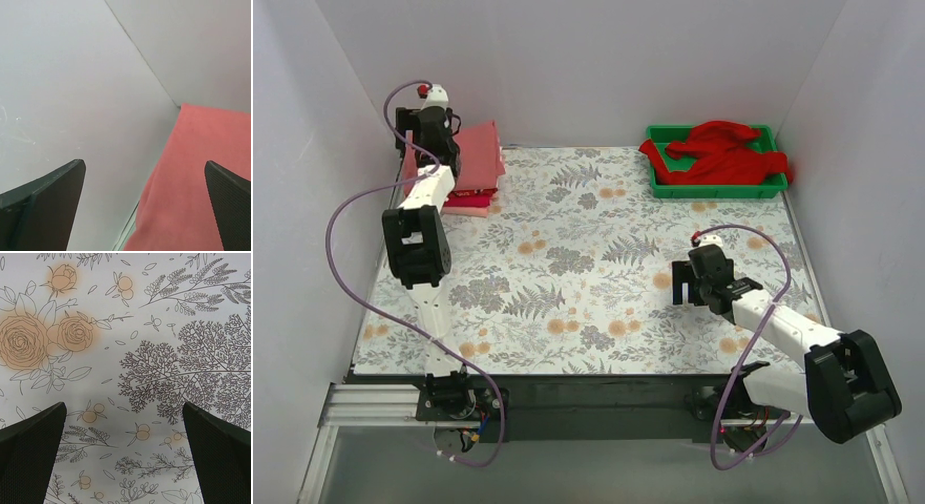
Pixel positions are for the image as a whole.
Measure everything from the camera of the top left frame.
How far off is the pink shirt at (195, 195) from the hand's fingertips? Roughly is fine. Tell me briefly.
13 centimetres away.
